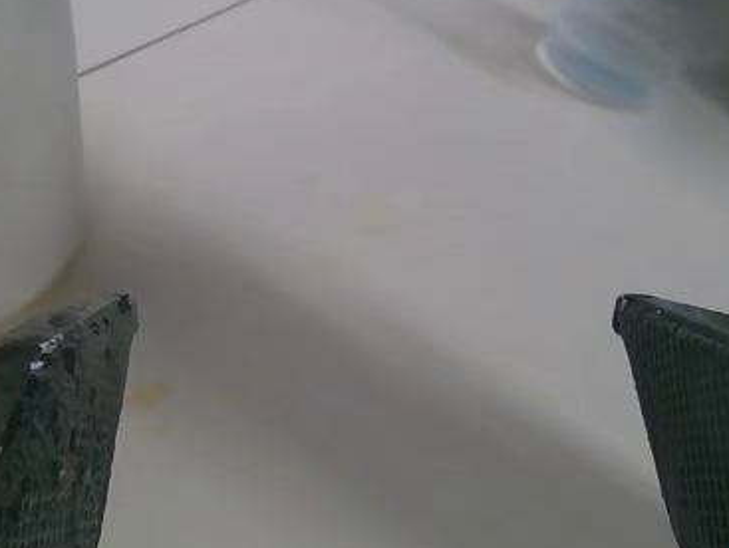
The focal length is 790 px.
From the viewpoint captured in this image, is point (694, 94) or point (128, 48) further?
point (694, 94)

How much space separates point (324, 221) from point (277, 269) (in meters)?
0.04

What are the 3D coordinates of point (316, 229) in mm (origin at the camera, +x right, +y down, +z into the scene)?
(-20, -18, 315)

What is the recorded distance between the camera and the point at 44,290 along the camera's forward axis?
0.25 metres

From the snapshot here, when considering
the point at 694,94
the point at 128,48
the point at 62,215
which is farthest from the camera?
the point at 694,94

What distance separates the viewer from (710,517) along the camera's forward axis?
83 mm

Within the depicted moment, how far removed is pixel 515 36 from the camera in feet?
1.65

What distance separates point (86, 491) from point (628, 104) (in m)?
0.46

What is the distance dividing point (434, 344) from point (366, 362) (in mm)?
30

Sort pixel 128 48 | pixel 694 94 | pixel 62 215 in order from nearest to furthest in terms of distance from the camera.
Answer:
pixel 62 215 < pixel 128 48 < pixel 694 94

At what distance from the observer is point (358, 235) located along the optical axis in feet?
1.05

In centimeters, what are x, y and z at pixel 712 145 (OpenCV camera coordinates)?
(20.5, -7.6, 47.7)

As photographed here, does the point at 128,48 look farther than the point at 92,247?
Yes

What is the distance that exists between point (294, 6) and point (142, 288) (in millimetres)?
238

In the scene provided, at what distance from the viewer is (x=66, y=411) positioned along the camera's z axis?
7.3cm

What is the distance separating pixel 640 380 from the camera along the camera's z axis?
99 millimetres

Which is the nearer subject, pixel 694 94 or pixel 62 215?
pixel 62 215

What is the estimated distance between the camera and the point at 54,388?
7.1 centimetres

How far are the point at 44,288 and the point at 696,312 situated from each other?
21.2 cm

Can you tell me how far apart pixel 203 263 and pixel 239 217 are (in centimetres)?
3.1

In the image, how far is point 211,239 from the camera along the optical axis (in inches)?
11.51

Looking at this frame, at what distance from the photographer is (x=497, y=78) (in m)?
0.45

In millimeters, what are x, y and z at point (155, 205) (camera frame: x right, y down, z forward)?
(-80, -26, 296)
